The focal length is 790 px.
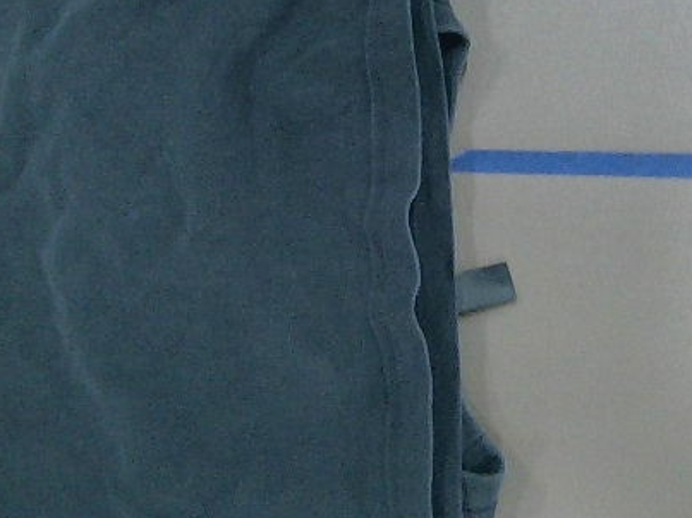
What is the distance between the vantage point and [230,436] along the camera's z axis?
353mm

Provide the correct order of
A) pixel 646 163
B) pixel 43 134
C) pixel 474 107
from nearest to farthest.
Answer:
pixel 646 163, pixel 474 107, pixel 43 134

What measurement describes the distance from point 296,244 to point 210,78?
8.4 centimetres

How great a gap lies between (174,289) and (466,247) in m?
0.131

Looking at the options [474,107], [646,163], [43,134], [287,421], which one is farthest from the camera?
[43,134]

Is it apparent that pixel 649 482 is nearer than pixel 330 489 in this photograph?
Yes

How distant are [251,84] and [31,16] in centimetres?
11.2

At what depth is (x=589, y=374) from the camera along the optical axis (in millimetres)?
312

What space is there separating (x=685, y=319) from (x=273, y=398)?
6.73 inches

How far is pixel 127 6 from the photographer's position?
1.175 ft

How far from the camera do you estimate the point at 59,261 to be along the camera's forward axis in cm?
37.6

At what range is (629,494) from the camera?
309mm

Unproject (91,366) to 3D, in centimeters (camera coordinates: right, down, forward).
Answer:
(-11.5, 4.8, 37.4)

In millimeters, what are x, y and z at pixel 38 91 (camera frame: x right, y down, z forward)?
(-143, -78, 374)

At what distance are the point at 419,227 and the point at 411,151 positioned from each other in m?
0.031

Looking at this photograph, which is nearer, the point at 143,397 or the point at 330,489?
the point at 330,489

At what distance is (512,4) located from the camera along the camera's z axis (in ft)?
1.035

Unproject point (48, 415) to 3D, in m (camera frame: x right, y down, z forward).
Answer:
(-0.138, 0.072, 0.385)

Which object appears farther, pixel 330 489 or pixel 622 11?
pixel 330 489

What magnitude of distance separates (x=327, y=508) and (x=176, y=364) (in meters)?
0.091

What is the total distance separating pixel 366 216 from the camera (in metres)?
0.331

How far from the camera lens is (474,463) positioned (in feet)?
1.055

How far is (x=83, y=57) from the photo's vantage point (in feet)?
1.192
